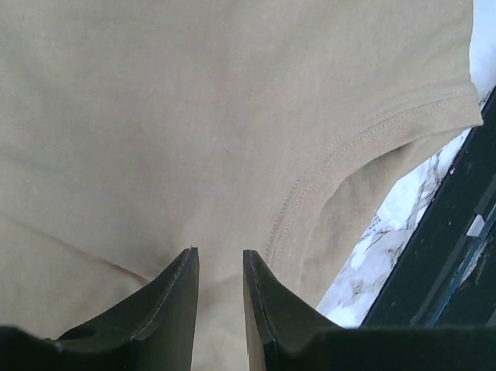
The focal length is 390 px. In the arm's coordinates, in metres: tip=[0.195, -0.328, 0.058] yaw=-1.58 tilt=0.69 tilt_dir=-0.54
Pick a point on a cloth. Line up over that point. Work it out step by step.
Cloth: pixel (117, 116)
Going straight down, the gripper lands at: (189, 226)
Offset right in the picture ≈ -0.028 m
Offset up in the picture ≈ 0.052 m
Picture right, in the arm's axes = (cos(yaw), sin(yaw)) = (cos(-1.58), sin(-1.58)) = (-0.009, -1.000)
Picture up, in the arm's axes = (-sin(yaw), cos(yaw)) = (1.000, -0.009)
Move = offset right * picture right + offset up * picture up = -0.028 * (-0.009, -1.000) + 0.052 * (1.000, -0.009) = (0.052, 0.028) m
Goal = tip + move = (0.195, -0.328) + (0.052, 0.028) = (0.247, -0.300) m
Distance to move = sqrt(0.052^2 + 0.028^2) = 0.059 m
Lined up before moving (within 0.02 m)? 0.059 >= 0.02, so no
